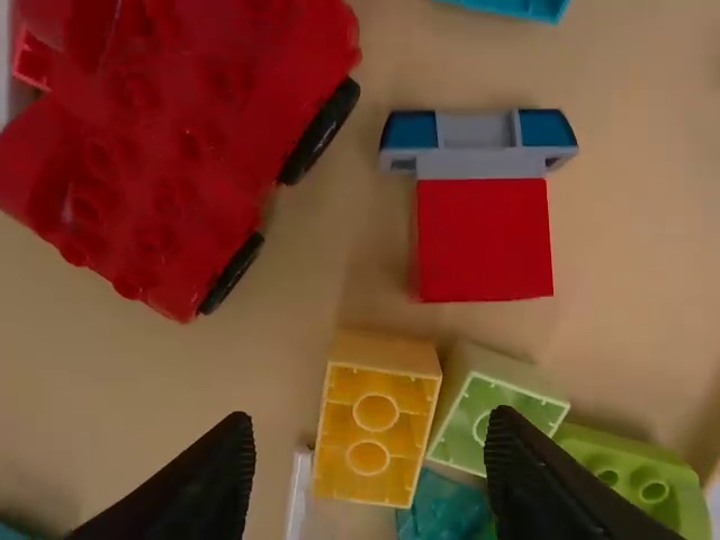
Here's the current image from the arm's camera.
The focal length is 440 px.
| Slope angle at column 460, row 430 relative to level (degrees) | 10 |
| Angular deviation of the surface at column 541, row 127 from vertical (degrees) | 50 |
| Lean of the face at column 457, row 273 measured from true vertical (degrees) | 72 |
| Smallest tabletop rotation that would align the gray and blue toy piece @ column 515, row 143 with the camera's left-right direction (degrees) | 1 |
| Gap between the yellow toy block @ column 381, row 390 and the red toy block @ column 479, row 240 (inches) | 1 |
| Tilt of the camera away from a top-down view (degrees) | 18 |
